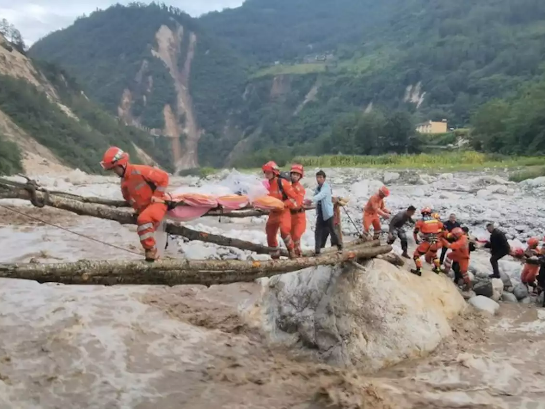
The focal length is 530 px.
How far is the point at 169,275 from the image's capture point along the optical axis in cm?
565

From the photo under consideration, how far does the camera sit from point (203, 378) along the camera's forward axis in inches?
291

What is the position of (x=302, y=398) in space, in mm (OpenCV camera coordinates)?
(384, 2443, 6714)

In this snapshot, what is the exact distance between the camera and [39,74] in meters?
67.2

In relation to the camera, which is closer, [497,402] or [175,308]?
[497,402]

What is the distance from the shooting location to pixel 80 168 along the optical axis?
52.0m

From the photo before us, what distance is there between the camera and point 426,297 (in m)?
8.07

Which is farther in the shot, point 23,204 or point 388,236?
point 23,204

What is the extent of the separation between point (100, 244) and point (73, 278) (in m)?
10.3

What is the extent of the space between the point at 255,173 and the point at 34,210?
19.4 metres

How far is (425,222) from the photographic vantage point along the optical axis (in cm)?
933

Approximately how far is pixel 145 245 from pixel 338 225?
10.7ft

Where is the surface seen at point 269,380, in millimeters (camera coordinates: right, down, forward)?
(-35, 2377, 7197)

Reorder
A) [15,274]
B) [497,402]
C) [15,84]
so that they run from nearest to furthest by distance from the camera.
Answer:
[15,274]
[497,402]
[15,84]

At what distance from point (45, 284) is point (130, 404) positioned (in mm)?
5159

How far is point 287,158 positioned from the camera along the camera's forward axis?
53889 mm

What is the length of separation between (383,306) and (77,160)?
49944mm

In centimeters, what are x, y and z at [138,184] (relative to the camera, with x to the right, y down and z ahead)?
(-143, -22, 571)

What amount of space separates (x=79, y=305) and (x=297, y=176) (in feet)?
17.0

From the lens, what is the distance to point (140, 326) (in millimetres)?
9027

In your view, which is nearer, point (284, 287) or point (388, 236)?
point (284, 287)

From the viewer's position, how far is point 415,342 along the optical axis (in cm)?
734

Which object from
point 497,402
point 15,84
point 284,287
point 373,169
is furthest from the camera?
point 15,84
